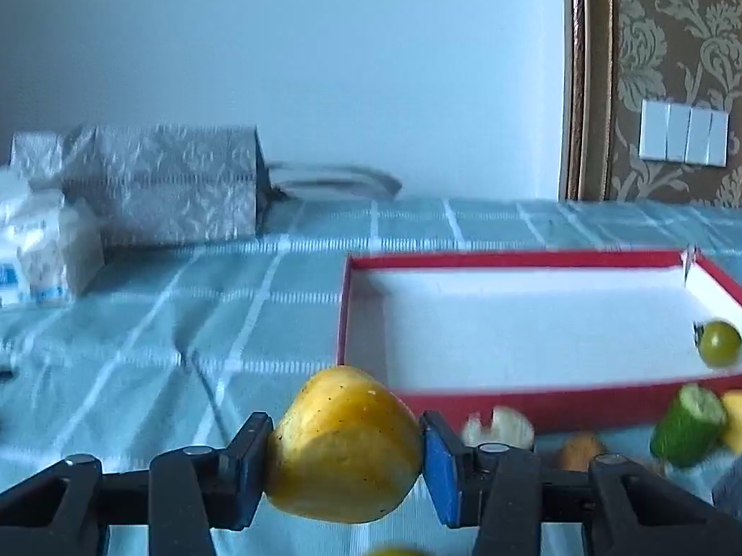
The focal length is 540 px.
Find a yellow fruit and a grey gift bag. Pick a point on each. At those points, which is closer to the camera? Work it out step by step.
Yellow fruit: at (345, 453), depth ≈ 12.4 cm
Grey gift bag: at (158, 185), depth ≈ 53.6 cm
Compare the depths: 12.4 < 53.6
Closer: yellow fruit
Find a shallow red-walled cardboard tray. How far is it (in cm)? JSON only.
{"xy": [580, 340], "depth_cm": 35.7}
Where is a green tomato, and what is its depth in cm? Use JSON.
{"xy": [719, 344], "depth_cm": 29.7}
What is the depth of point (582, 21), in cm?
62.9
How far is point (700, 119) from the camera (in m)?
0.68
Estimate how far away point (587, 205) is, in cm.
67.1
